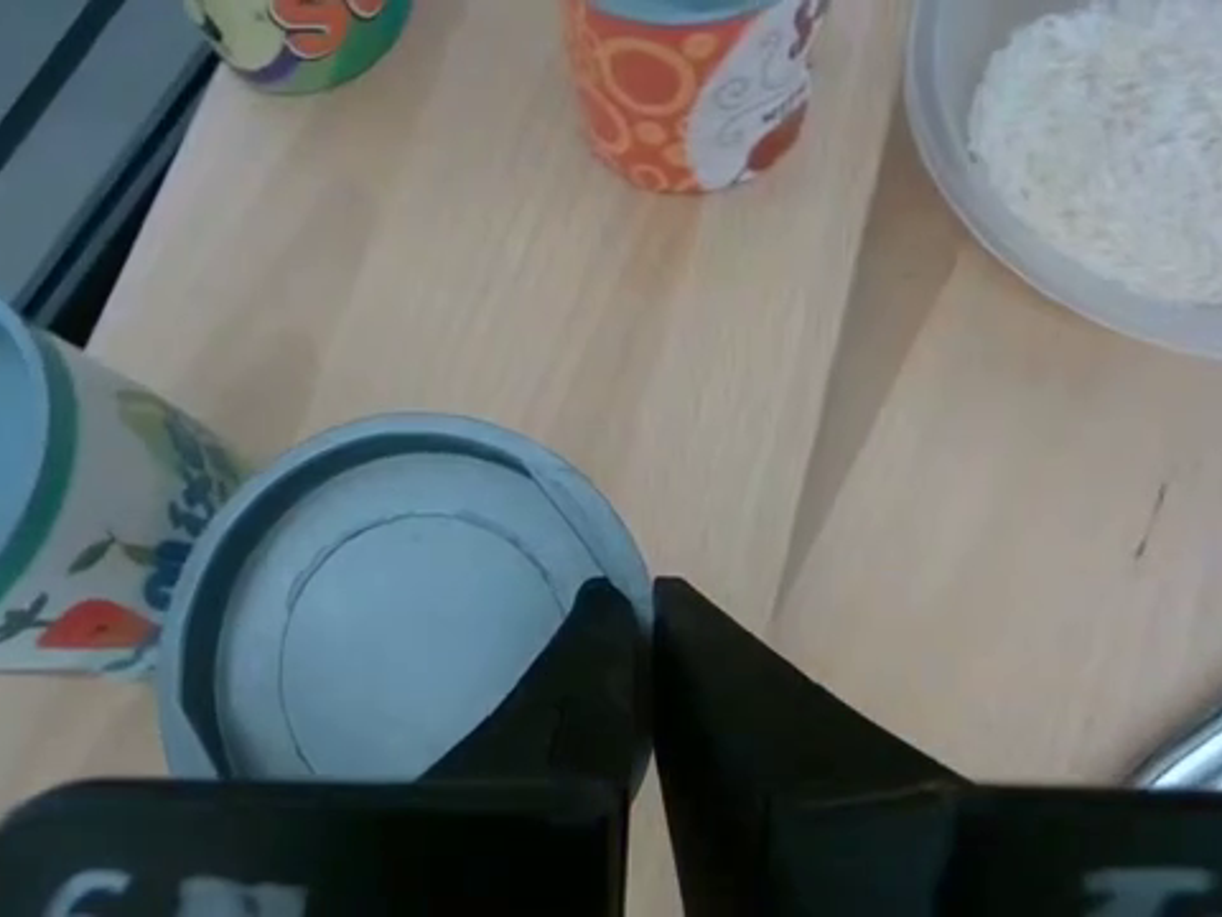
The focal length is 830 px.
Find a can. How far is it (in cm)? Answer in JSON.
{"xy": [688, 64], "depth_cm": 17.0}
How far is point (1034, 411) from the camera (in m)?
0.23
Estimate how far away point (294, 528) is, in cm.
12.0
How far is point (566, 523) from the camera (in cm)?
11.4
